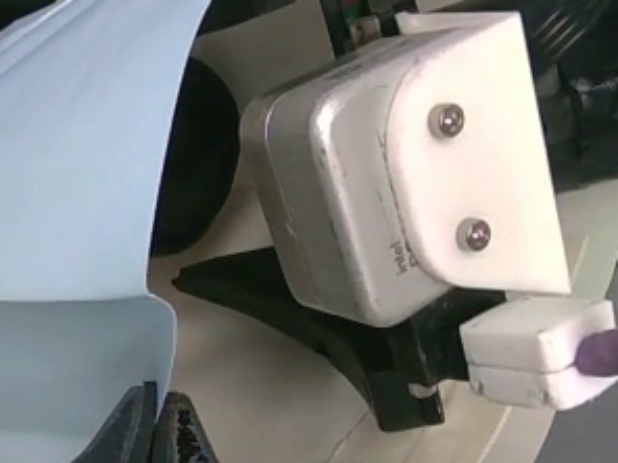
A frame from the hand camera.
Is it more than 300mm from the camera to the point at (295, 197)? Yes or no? No.
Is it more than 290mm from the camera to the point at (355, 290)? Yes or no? No.
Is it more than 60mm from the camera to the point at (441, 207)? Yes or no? Yes.
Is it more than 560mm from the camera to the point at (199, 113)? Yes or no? No.
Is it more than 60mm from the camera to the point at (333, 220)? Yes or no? Yes.
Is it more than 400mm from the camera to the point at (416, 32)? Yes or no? No.
